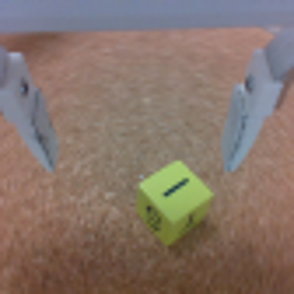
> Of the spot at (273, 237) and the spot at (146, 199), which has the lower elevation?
The spot at (273, 237).
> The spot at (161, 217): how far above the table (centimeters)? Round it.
~3 cm.
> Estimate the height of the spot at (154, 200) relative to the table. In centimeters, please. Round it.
~4 cm.
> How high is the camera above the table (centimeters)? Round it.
~23 cm.
